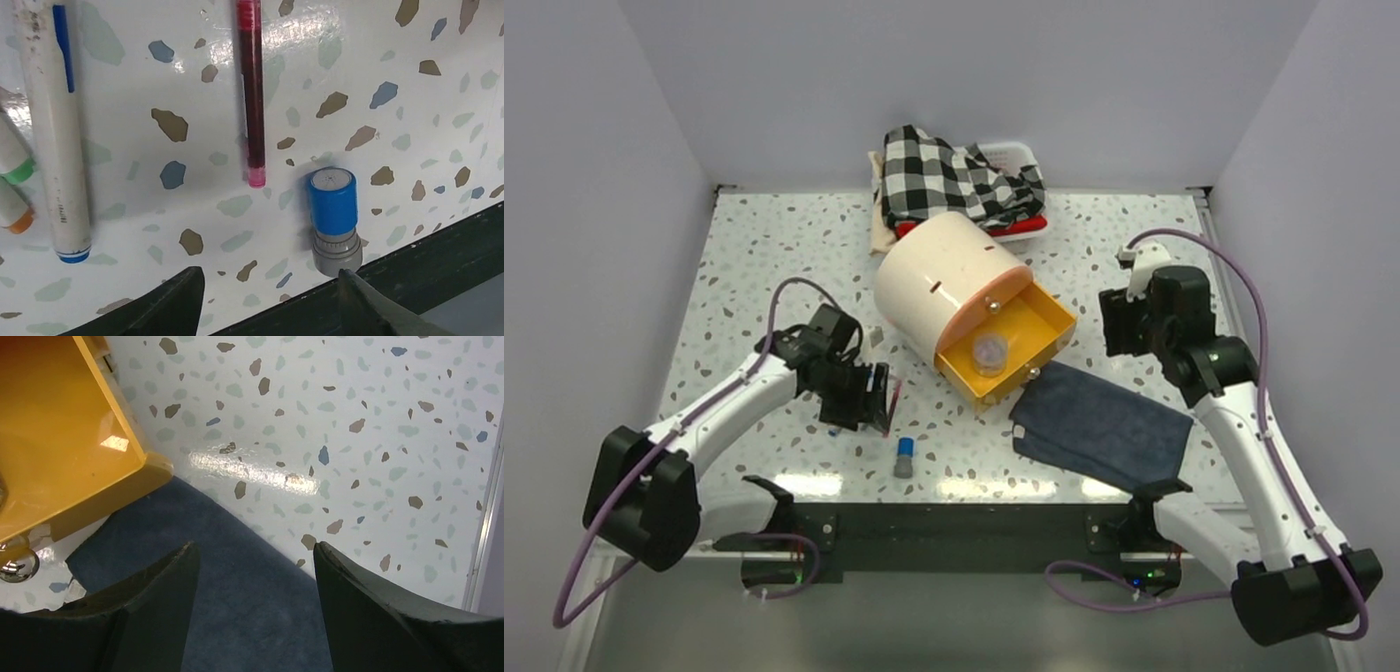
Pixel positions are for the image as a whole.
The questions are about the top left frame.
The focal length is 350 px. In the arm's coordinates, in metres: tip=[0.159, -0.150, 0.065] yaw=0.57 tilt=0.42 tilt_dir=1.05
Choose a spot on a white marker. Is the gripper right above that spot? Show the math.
White marker: at (53, 159)
Spot straight below the gripper: (233, 198)
Offset right in the image ≈ -0.072 m
Offset up in the image ≈ 0.045 m
Image right, in the arm's axes = (cos(yaw), sin(yaw)) = (cos(0.57), sin(0.57)) = (0.842, 0.540)
Image up, in the arm's axes = (-sin(yaw), cos(yaw)) = (-0.540, 0.842)
Move = offset right * image right + offset up * image up = -0.072 * (0.842, 0.540) + 0.045 * (-0.540, 0.842) = (-0.085, -0.001) m
New position = tip + move = (0.159, -0.150) + (-0.085, -0.001) = (0.074, -0.151) m
Length of the move = sqrt((-0.085)^2 + (-0.001)^2) = 0.085 m
Lined up (within 0.02 m)? 0.085 >= 0.02, so no
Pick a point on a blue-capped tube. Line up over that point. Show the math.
Blue-capped tube: at (334, 221)
Spot straight below the gripper: (233, 198)
Offset right in the image ≈ 0.051 m
Offset up in the image ≈ -0.011 m
Image right, in the arm's axes = (cos(yaw), sin(yaw)) = (cos(0.57), sin(0.57)) = (0.842, 0.540)
Image up, in the arm's axes = (-sin(yaw), cos(yaw)) = (-0.540, 0.842)
Move = offset right * image right + offset up * image up = 0.051 * (0.842, 0.540) + (-0.011) * (-0.540, 0.842) = (0.049, 0.018) m
New position = tip + move = (0.159, -0.150) + (0.049, 0.018) = (0.208, -0.132) m
Length of the move = sqrt(0.049^2 + 0.018^2) = 0.052 m
Lined up before the move (within 0.02 m)? 0.052 >= 0.02, so no
